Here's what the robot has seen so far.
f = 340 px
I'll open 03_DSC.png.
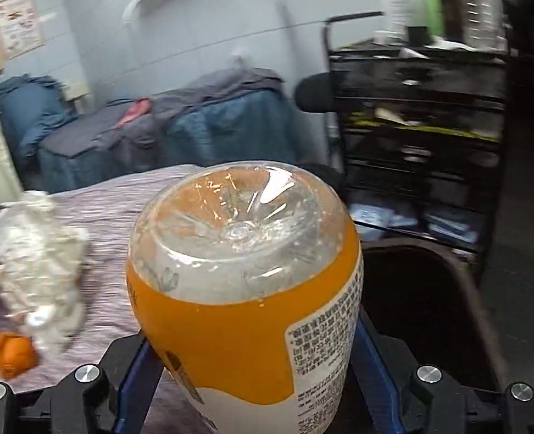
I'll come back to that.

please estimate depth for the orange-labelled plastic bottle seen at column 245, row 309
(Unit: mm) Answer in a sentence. I'd say 62 mm.
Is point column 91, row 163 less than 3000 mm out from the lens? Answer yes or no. Yes.
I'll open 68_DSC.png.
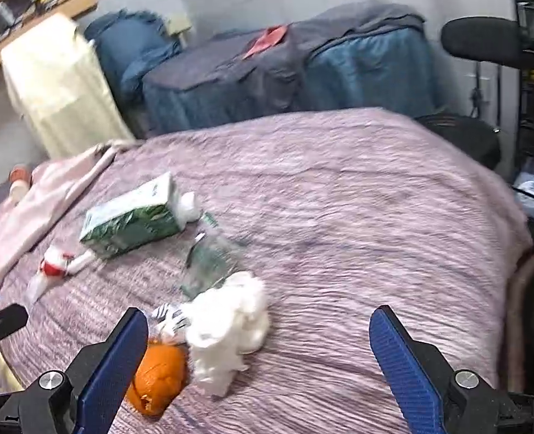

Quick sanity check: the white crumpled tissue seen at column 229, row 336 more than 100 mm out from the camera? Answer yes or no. Yes.
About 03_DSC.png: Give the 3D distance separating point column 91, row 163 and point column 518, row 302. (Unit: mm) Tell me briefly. About 1598 mm, straight-line.
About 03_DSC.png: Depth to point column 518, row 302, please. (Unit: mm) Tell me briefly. 899 mm from the camera.
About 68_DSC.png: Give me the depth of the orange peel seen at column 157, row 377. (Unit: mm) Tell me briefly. Around 221 mm.
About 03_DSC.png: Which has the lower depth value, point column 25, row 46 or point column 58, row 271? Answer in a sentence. The nearer one is point column 58, row 271.
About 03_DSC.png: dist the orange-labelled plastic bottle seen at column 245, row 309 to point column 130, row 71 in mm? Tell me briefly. 2395 mm
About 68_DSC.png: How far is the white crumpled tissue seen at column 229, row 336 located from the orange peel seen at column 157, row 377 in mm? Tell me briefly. Somewhere around 70 mm.
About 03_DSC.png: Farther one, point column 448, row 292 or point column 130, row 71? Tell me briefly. point column 130, row 71
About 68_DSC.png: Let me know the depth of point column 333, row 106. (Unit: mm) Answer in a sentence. I'd say 804 mm.
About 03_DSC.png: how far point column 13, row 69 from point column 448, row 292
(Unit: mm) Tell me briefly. Looks like 3237 mm.
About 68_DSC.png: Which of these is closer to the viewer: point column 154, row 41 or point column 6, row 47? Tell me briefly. Closer: point column 6, row 47
